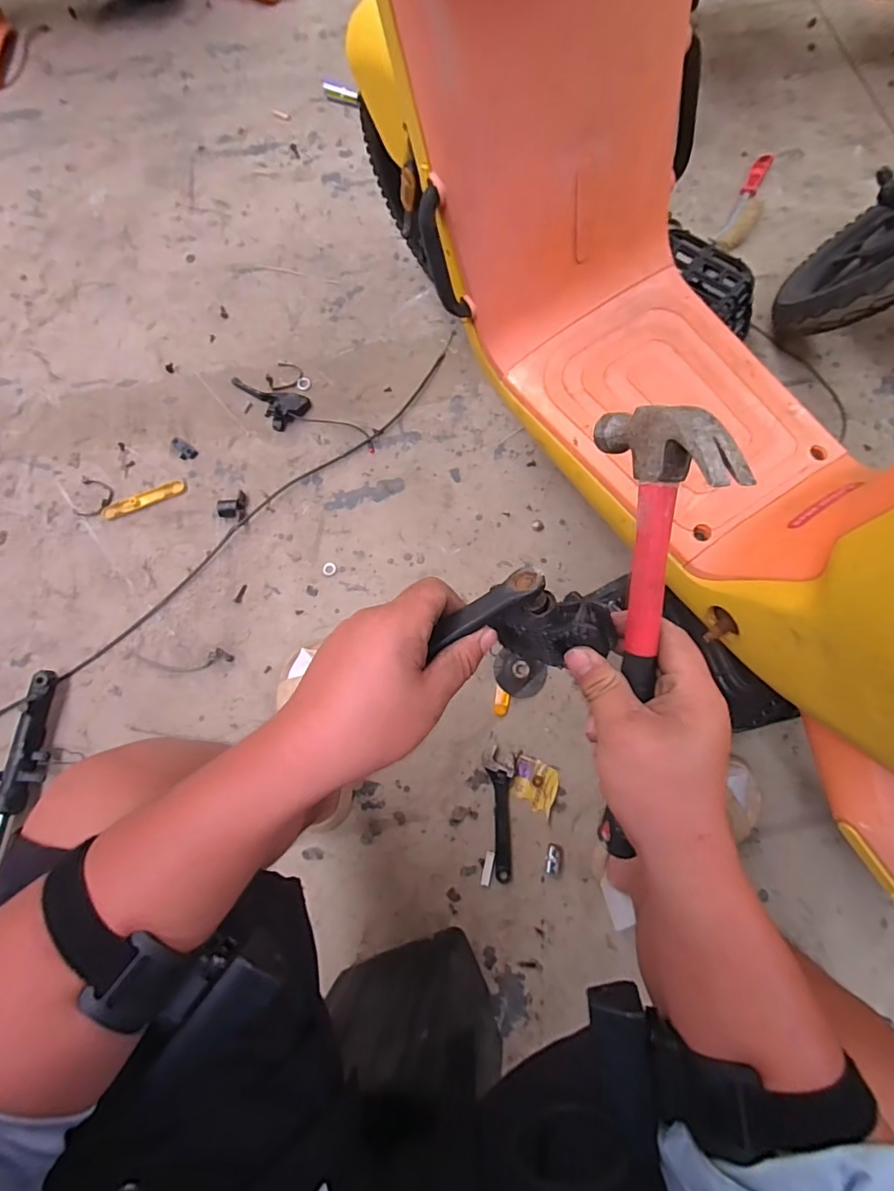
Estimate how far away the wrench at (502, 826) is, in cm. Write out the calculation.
Edges: (499, 747), (499, 883)
Physical size parallel to the image plane ≈ 21.6 cm
Size in pixels = 883 − 747 = 136 px
Focal length ≈ 510 px
Depth = focal length × physical size ÷ size in pixels = 510 × 21.6 ÷ 136 = 81.0 cm
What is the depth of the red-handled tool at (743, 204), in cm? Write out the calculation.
Edges: (773, 155), (724, 251)
Physical size parallel to the image plane ≈ 22.4 cm
Size in pixels = √((773 − 724)² + (251 − 155)²) = 108 px
Depth = focal length × physical size ÷ size in pixels = 510 × 22.4 ÷ 108 = 105.8 cm
